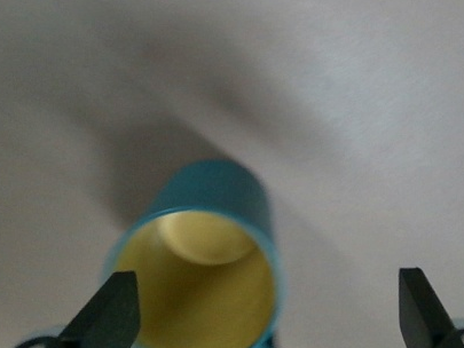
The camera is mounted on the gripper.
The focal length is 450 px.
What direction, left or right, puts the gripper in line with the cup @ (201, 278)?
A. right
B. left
B. left
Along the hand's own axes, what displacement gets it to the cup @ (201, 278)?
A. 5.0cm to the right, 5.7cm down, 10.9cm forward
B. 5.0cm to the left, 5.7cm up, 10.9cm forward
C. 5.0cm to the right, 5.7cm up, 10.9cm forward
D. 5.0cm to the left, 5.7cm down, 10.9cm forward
D. 5.0cm to the left, 5.7cm down, 10.9cm forward
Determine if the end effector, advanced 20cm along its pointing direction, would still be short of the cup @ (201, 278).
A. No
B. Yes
A. No
